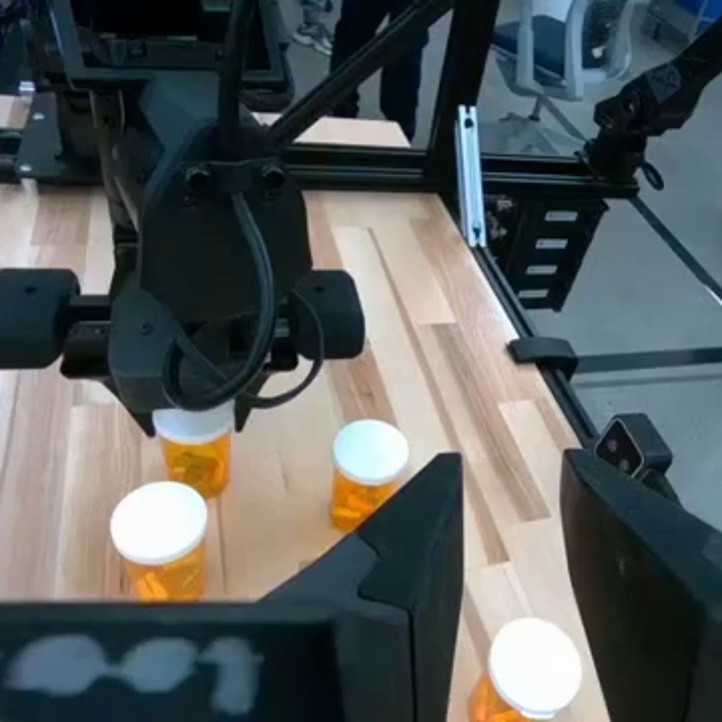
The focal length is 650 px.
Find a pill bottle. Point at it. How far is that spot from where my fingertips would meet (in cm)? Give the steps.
Where the fingertips would meet: pixel (520, 480), depth ≈ 11.0 cm
Pill bottle: pixel (159, 514), depth ≈ 32.9 cm
Ahead = object depth - fingertip depth = 32.9 - 11.0 = 21.9 cm
Right of the fingertips ≈ -16.3 cm
Down from the fingertips ≈ 5.6 cm
Distance = √(ahead² + right² + down²) = √(21.9² + (-16.3)² + 5.6²) = 27.9 cm
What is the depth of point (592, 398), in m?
1.852
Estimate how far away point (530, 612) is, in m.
0.406
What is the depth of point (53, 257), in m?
0.550
